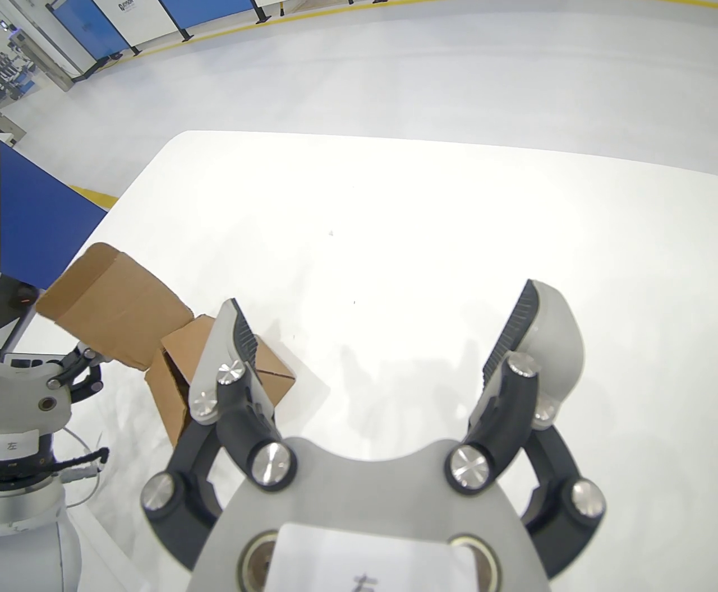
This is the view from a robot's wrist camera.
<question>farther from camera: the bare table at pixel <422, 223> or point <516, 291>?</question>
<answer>bare table at pixel <422, 223></answer>
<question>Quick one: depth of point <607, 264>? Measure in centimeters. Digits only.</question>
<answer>25.6</answer>
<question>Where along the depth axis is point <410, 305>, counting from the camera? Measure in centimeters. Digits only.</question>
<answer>28.5</answer>
